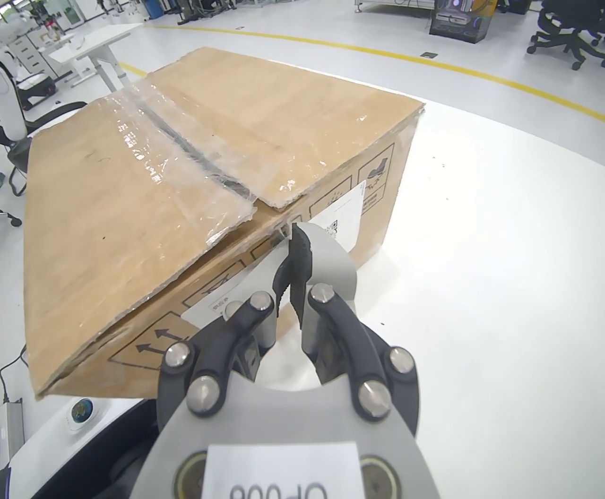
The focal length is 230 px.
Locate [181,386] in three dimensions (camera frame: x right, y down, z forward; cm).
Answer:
(-3.2, 4.1, 6.2)

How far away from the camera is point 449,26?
1.896 m

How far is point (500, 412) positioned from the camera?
17.0 centimetres

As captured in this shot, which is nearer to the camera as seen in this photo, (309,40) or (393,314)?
(393,314)

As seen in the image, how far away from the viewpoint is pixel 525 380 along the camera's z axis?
17.7 cm

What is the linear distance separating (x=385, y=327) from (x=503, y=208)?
0.220m

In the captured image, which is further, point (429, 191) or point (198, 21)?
point (198, 21)

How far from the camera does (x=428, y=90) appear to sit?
5.004ft

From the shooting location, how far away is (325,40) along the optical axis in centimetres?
229.0

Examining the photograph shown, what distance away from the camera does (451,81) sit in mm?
1556

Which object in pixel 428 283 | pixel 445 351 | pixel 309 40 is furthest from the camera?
pixel 309 40

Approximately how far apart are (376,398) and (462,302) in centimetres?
22.5

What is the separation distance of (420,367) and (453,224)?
172 mm

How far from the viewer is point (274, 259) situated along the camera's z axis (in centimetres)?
11.2

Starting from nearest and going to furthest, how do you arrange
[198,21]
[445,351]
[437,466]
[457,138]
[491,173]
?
[437,466]
[445,351]
[491,173]
[457,138]
[198,21]

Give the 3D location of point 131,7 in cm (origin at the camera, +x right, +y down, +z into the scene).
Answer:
(-316.1, -454.5, 392.9)

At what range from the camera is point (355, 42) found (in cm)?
215.5

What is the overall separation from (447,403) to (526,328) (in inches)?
4.25

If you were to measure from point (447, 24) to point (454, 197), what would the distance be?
2811mm

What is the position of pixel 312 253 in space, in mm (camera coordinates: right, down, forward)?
(8, 6, 102)

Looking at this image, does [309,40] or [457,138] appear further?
[309,40]

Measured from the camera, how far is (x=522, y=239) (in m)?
0.244

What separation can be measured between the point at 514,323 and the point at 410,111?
22.4cm
